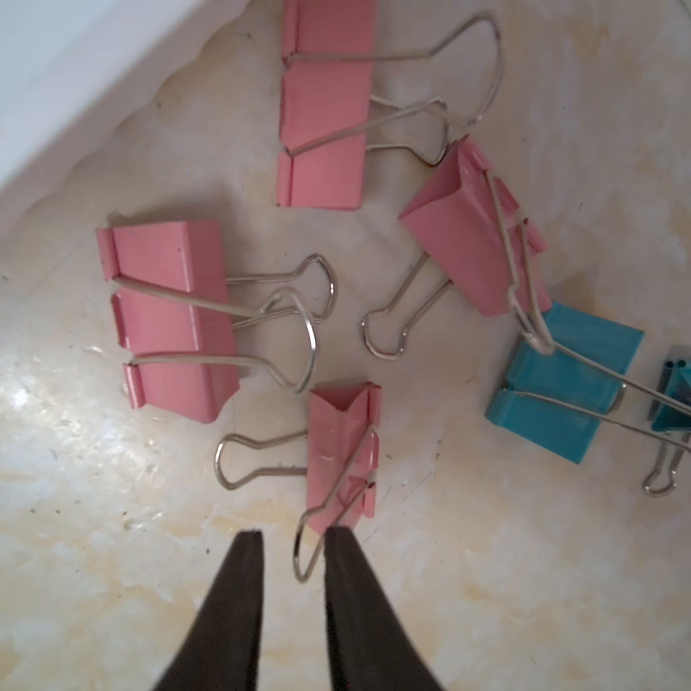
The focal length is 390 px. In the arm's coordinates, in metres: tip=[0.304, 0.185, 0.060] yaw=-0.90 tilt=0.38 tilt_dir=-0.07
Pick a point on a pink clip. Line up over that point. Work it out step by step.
Pink clip: at (340, 454)
Where the gripper would land: (255, 461)
Gap right in the picture ≈ 0.024 m
Gap up in the picture ≈ 0.010 m
Picture right, in the arm's axes = (cos(yaw), sin(yaw)) = (cos(-0.90), sin(-0.90)) = (0.622, -0.783)
Picture up, in the arm's axes = (-sin(yaw), cos(yaw)) = (0.783, 0.622)
Move = gap right · picture right + gap up · picture up = 0.024 · (0.622, -0.783) + 0.010 · (0.783, 0.622) = (0.023, -0.013) m
Goal = tip + move = (0.304, 0.185) + (0.023, -0.013) = (0.327, 0.172) m
Distance to move = √(0.023² + (-0.013)²) = 0.026 m
Lined up before moving (within 0.02 m)? 0.026 ≥ 0.02, so no
